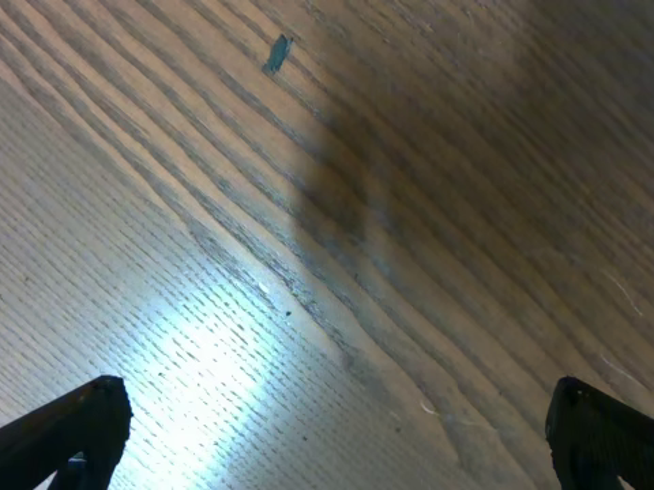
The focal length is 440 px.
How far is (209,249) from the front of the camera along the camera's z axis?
0.575ft

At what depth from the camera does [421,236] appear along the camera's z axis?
17.0cm

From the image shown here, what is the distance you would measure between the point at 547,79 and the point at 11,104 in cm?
20.4

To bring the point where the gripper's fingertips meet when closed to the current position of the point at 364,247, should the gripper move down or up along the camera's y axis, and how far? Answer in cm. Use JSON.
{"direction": "up", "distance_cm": 3.3}

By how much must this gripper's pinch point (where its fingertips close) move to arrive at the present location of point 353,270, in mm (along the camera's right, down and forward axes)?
(11, -24, 78)

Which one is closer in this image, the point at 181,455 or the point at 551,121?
the point at 551,121

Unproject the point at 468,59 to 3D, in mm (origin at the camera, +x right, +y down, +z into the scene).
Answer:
(52, -68, 161)

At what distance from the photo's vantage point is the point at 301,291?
176mm

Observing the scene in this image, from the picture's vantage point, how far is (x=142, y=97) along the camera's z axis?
16.9 cm

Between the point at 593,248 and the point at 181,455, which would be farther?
the point at 181,455

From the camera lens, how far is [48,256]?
17.9 centimetres

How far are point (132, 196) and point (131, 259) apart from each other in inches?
0.99

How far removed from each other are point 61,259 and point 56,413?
0.396 feet

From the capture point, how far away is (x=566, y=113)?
162 millimetres

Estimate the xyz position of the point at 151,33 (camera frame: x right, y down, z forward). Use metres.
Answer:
(-0.066, -0.079, 0.165)

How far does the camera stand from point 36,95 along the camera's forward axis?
17.1 centimetres

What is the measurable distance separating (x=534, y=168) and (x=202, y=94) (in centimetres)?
12.8

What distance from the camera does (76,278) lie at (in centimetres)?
18.0

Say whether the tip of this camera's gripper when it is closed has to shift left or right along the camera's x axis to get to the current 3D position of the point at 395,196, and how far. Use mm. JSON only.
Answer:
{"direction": "right", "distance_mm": 27}

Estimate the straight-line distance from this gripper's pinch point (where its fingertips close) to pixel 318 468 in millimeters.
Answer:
109

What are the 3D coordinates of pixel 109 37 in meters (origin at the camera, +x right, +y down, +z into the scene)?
(-0.082, -0.078, 0.166)

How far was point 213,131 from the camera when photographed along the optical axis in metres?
0.169

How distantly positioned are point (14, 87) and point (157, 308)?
0.102m

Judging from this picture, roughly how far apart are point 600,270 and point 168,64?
183 mm
